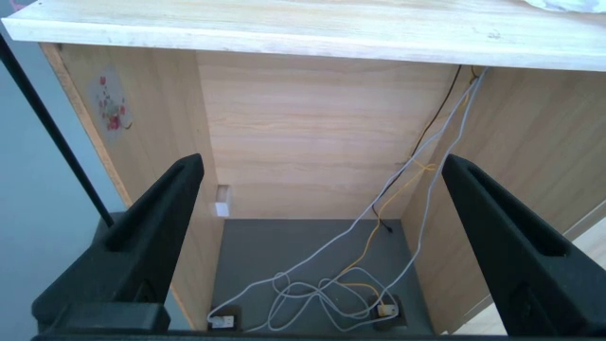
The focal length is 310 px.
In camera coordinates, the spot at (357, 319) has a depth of 113.7 centimetres.
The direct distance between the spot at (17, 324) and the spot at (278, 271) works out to 86.4 centimetres.
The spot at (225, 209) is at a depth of 116.8 centimetres.
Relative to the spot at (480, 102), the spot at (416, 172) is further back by 31.1 centimetres.
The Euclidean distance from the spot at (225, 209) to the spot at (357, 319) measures 61.4 centimetres.
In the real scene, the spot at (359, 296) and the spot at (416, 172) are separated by 51.3 centimetres, point to point.
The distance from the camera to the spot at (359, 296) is 119.2 centimetres.
